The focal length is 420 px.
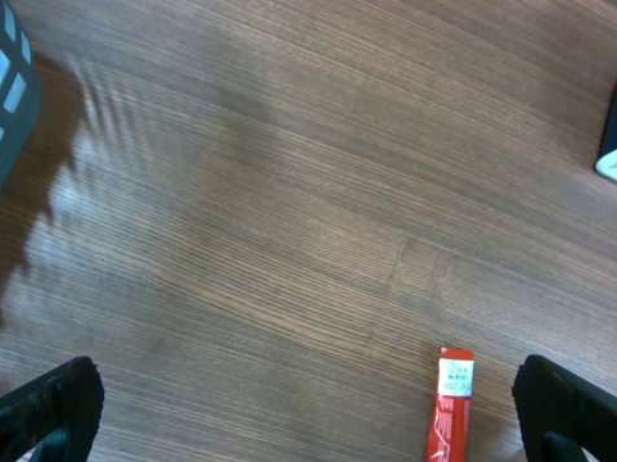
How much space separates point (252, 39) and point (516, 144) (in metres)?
0.230

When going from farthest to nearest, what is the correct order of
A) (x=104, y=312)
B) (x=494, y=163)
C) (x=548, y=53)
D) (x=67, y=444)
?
(x=548, y=53), (x=494, y=163), (x=104, y=312), (x=67, y=444)

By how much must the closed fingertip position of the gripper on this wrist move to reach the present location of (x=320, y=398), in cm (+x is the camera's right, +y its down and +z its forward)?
(0.9, 8.3, 19.5)

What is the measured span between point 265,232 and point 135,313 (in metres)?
0.102

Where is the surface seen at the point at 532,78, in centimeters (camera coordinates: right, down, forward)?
(19.3, -13.1, 35.6)

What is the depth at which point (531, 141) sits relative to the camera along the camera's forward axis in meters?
0.348

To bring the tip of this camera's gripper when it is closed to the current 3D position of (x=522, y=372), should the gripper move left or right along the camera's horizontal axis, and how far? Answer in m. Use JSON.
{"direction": "right", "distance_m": 0.049}

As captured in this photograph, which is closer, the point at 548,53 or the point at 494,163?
the point at 494,163

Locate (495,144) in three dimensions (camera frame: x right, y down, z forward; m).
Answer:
(0.154, -0.071, 0.342)

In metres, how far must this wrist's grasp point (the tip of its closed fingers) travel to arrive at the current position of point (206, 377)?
0.207

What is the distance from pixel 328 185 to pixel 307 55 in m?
0.104

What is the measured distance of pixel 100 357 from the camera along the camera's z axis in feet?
0.887

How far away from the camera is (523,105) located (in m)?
0.351

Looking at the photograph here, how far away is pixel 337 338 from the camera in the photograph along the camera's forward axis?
298 millimetres

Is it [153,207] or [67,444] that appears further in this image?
[153,207]

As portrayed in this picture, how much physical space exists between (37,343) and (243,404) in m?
0.138

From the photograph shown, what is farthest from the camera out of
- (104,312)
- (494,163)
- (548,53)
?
(548,53)

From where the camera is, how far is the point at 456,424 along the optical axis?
0.297 m

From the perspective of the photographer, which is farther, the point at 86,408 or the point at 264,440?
the point at 264,440

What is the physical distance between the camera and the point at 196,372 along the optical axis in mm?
279

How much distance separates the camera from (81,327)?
0.271m

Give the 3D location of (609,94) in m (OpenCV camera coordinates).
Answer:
(0.270, -0.123, 0.368)

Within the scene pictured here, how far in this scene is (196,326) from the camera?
28.3 cm

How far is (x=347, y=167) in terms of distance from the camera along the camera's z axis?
12.47 inches

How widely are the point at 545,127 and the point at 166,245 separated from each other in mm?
322

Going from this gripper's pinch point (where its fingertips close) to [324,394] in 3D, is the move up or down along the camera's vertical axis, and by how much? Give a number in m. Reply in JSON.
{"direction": "down", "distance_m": 0.081}

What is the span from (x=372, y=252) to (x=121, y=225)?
178 millimetres
